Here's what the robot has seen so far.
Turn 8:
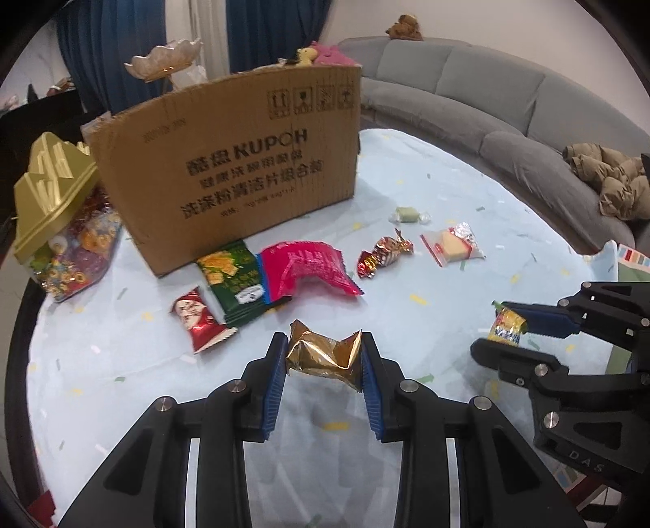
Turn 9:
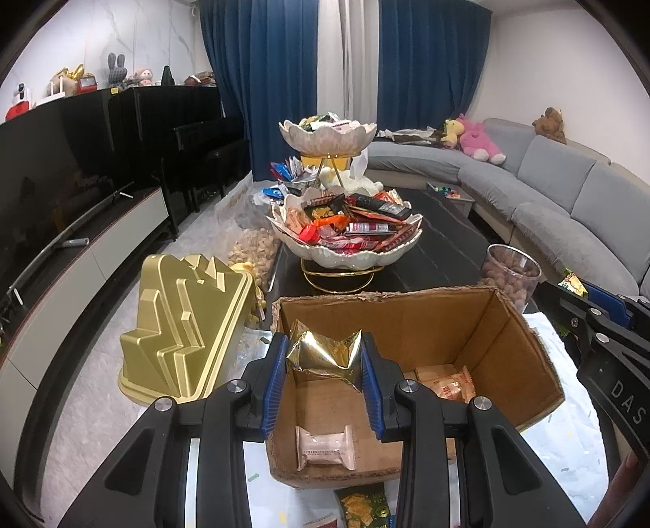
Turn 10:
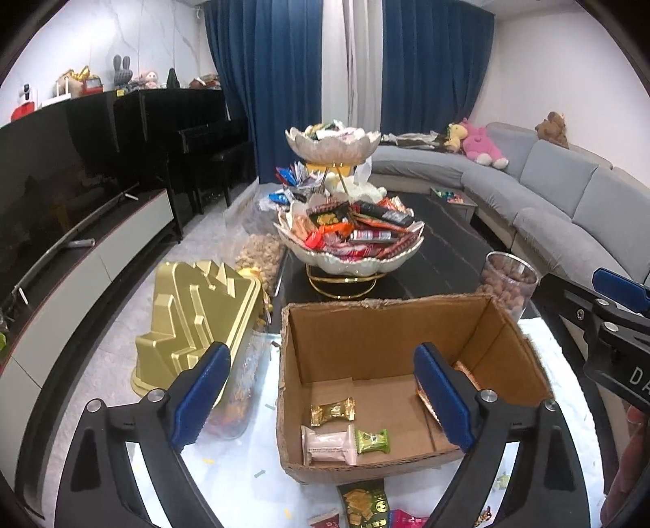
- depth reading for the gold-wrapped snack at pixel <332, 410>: 27cm
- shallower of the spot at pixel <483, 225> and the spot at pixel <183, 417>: the spot at pixel <183, 417>
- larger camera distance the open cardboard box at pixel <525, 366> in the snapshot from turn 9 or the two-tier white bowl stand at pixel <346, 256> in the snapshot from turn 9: the two-tier white bowl stand
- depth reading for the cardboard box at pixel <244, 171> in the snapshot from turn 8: 19cm
